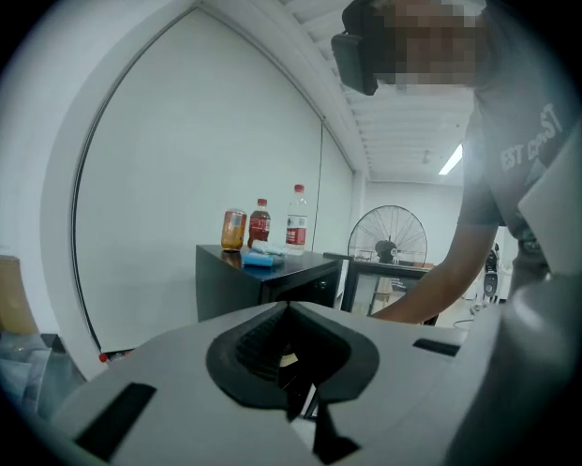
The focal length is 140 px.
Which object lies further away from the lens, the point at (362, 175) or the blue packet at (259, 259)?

point at (362, 175)

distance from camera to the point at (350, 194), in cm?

289.5

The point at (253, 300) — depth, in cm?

21.0

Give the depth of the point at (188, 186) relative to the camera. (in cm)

55.2

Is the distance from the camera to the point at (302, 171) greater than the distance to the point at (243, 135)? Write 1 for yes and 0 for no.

1

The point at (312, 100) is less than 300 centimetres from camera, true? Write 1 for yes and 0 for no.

1

